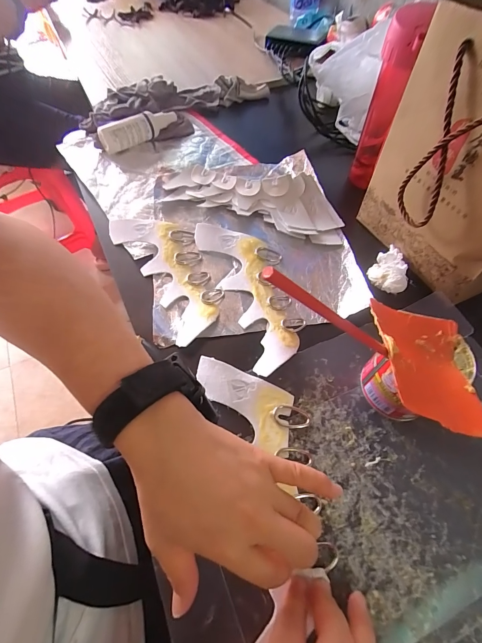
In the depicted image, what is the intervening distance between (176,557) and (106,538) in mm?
127

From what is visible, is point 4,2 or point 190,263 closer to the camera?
point 190,263

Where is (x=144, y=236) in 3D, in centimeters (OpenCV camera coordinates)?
(-12.2, -10.8, 40.4)

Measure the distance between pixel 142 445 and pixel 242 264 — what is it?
0.250 meters

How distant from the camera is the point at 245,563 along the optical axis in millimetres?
187

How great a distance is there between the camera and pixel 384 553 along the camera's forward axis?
0.780ft

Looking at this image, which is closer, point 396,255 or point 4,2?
point 396,255

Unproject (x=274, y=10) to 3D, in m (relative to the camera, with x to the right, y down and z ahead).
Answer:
(0.099, -0.906, 0.929)

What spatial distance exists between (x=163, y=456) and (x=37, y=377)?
1.124 m

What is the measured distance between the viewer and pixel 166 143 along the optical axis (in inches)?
21.29

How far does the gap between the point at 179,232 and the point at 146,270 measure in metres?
0.071

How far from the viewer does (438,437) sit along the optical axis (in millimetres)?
285

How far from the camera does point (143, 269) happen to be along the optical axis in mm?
384

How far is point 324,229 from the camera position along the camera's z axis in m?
0.421

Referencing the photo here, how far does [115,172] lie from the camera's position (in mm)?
499

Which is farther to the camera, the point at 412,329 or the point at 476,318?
the point at 476,318

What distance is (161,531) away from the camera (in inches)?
7.58

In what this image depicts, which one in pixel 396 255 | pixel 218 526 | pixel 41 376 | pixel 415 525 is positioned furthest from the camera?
pixel 41 376

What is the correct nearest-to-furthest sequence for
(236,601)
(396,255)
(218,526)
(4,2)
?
(218,526) < (236,601) < (396,255) < (4,2)

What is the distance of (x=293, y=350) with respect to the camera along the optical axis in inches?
12.57

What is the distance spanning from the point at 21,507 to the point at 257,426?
0.622 ft

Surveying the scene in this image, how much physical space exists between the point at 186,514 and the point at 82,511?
0.168 m

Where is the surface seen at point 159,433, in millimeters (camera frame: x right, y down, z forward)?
(-49, 68, 194)
